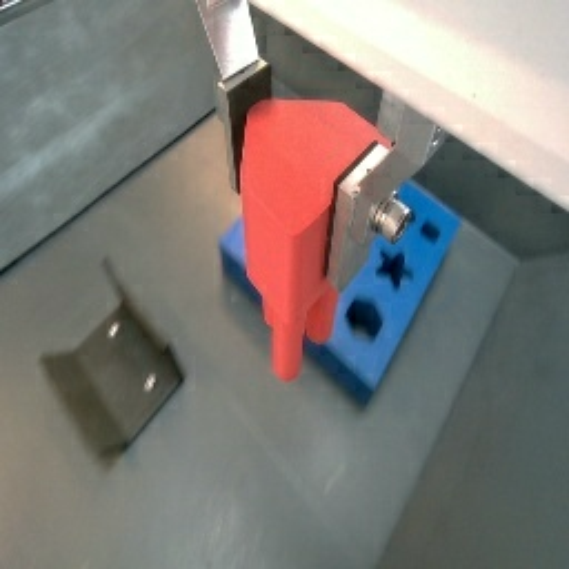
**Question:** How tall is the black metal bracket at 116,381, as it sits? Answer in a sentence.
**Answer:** In this pose, the height of the black metal bracket at 116,381 is 4.8 cm.

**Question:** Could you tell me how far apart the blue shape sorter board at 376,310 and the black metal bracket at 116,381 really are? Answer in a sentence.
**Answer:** Taking depth into account, the blue shape sorter board at 376,310 and the black metal bracket at 116,381 are 31.1 cm apart.

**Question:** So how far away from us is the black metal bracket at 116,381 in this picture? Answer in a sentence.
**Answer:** The range from the camera to the black metal bracket at 116,381 is 40.5 cm.

